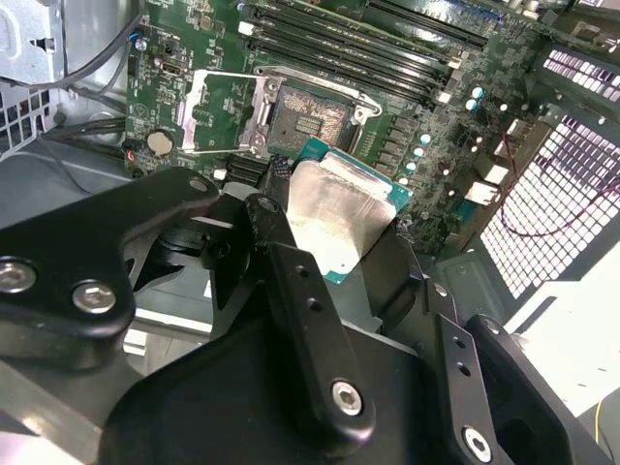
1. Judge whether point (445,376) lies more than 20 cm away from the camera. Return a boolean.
False
